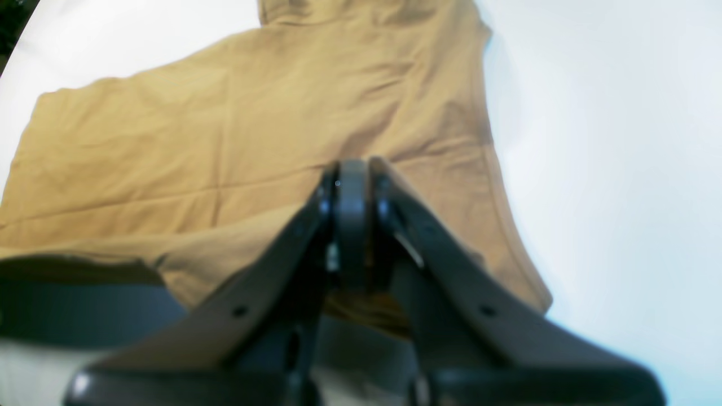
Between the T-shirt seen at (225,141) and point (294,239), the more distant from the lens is the T-shirt seen at (225,141).
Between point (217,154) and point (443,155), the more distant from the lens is point (217,154).
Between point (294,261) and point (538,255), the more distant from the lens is point (538,255).
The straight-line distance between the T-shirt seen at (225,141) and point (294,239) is 271 mm.
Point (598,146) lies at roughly 210 mm from the camera.
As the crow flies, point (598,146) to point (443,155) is 103 mm.
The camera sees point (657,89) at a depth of 211 mm.
